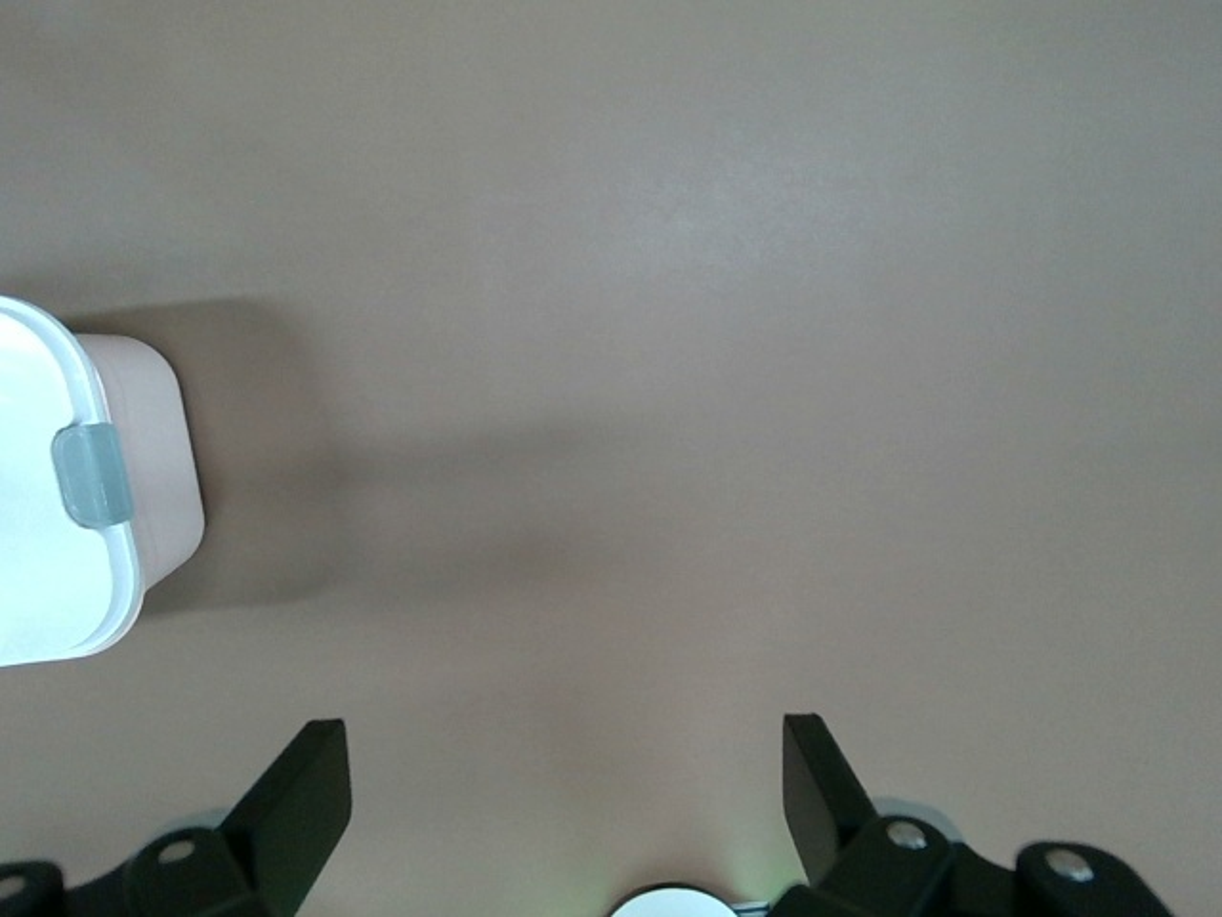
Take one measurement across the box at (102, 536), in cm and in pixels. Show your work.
True size ≈ 21.6 cm
Opposite edges: (102, 337), (102, 648)
Size in the image = 648 - 337 = 311 px
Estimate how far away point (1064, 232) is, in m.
0.573
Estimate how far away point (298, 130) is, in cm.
56.4
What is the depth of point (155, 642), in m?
0.647
